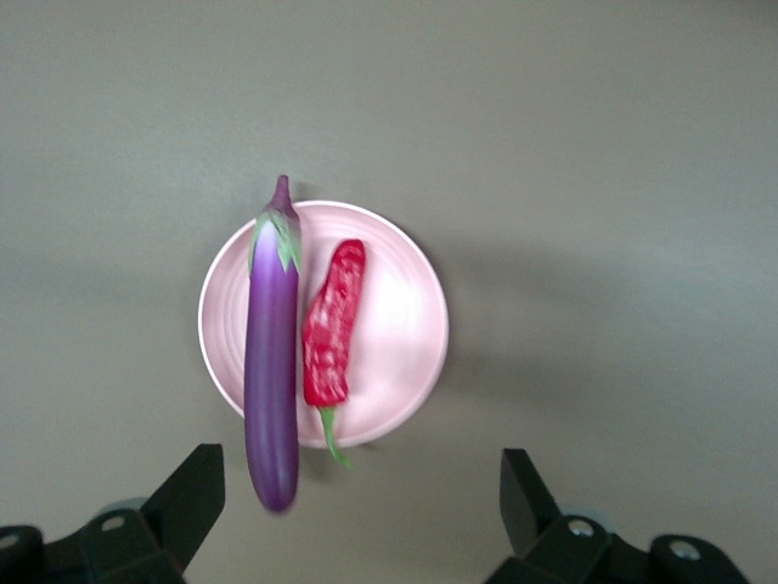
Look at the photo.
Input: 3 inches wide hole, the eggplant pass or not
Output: Yep.
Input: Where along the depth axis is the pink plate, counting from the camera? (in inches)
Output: 15 inches.
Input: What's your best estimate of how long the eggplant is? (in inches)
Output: 9 inches.
